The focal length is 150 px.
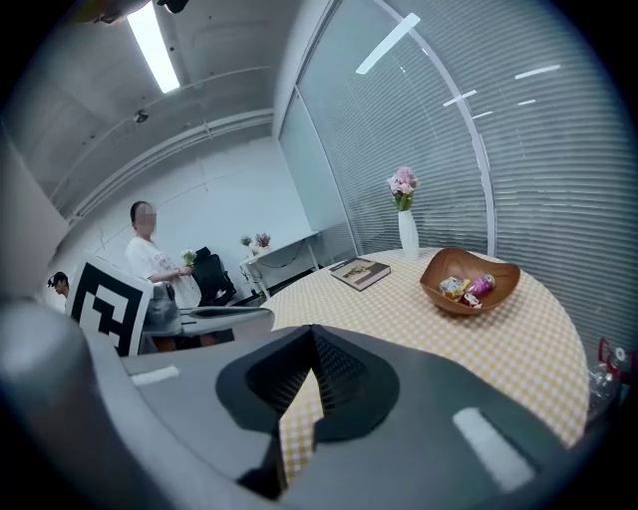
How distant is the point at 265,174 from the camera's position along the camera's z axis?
2.095 m

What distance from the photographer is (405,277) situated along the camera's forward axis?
0.489 meters

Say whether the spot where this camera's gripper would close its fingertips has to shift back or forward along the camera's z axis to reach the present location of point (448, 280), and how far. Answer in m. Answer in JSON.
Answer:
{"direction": "forward", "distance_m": 0.194}

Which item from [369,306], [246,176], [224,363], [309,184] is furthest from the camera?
[246,176]

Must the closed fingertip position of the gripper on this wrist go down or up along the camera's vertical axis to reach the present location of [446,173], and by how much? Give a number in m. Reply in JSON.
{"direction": "up", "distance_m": 0.414}

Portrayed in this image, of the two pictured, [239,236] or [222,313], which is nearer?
[222,313]

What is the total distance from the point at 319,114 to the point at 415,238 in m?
1.274

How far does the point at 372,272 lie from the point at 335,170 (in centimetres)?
104.5

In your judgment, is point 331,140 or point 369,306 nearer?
point 369,306

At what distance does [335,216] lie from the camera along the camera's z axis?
154.3 cm

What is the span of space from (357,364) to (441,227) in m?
0.873

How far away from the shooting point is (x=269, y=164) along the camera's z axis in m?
2.088

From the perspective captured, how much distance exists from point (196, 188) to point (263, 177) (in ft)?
3.565

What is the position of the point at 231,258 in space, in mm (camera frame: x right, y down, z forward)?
(-1324, 76, 2142)

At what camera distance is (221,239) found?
2.074m

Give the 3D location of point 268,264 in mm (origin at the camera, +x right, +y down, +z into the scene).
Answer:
(-741, 165, 2211)

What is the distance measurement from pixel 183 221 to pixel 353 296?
2.680 m

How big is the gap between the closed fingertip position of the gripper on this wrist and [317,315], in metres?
0.392

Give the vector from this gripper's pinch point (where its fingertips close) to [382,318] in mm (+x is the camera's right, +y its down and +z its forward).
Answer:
(176, 117, 255)

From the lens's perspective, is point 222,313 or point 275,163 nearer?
point 222,313

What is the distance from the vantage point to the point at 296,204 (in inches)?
88.54

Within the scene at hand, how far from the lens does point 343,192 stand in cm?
126.9

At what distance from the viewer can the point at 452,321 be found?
255 mm

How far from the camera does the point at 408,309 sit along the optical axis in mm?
352

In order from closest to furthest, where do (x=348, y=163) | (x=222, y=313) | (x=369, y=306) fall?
(x=222, y=313), (x=369, y=306), (x=348, y=163)

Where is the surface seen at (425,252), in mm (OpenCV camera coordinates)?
(478, -5, 590)

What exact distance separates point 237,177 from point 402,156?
224.4 cm
